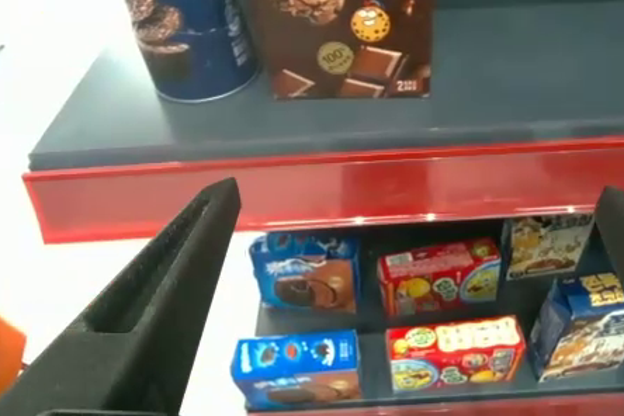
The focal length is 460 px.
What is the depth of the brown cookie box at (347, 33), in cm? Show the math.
Physical size ~ 9.1 cm
Edges: (252, 33), (432, 33)
Size in pixels = 432 - 252 = 180 px
Distance from the camera = focal length * physical size / size in pixels = 460 * 9.1 / 180 = 23.3 cm
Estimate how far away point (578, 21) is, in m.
0.306
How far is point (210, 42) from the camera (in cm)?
24.4
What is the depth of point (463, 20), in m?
0.312
